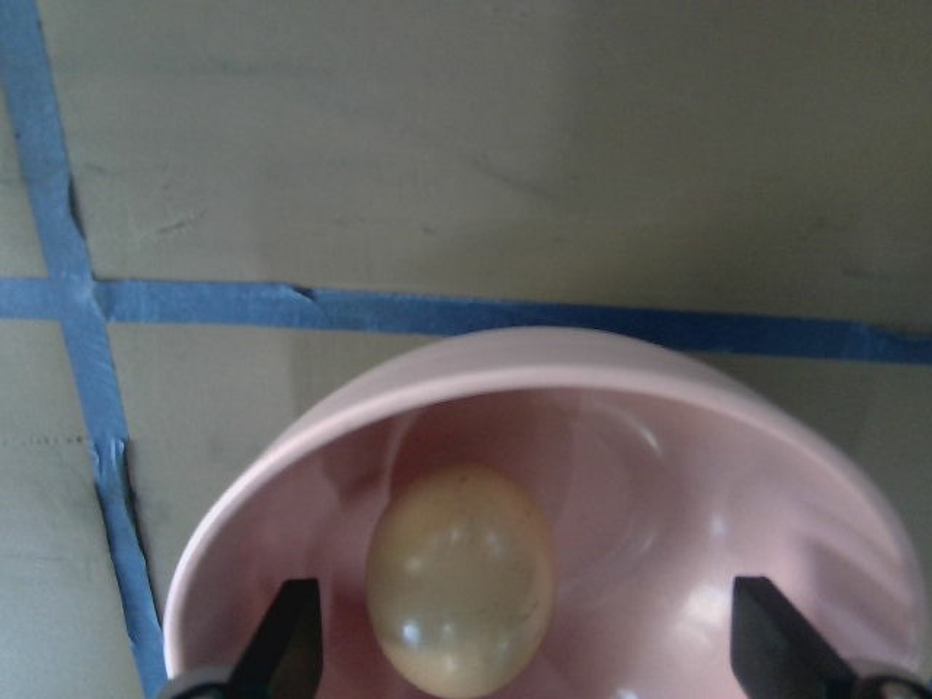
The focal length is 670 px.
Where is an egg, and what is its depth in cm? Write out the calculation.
Position in the image: (460, 568)
Edges: (366, 581), (555, 581)
Size in the image = 555 - 366 = 189 px
True size ~ 4.1 cm
Distance from the camera = focal length * true size / size in the image = 670 * 4.1 / 189 = 14.5 cm
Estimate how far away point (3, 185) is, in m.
0.14
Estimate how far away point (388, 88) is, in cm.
12.8
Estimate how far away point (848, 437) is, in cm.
16.3
